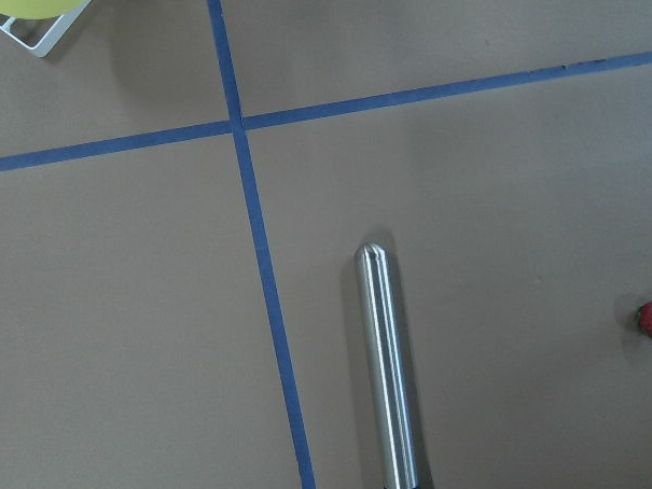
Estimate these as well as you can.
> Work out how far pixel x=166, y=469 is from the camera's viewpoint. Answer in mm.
354 millimetres
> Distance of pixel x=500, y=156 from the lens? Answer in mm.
394 millimetres
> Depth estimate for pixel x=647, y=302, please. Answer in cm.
40.1 centimetres
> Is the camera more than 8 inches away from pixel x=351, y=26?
yes
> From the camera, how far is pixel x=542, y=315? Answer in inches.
15.4 inches
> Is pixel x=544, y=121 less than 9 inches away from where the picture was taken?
no
